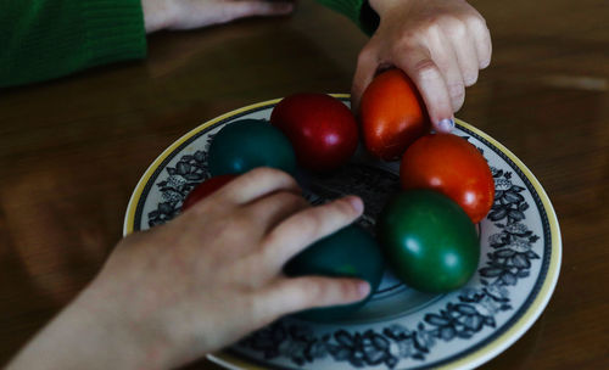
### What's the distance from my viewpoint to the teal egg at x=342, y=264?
Approximately 39.5 centimeters

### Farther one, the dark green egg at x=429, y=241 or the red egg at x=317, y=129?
The red egg

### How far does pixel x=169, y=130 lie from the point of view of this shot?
Approximately 55.5 centimeters

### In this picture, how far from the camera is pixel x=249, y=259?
Approximately 38.5 centimeters

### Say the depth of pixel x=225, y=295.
Approximately 37.8 centimeters

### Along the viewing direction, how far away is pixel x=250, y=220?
Approximately 39.5 centimeters

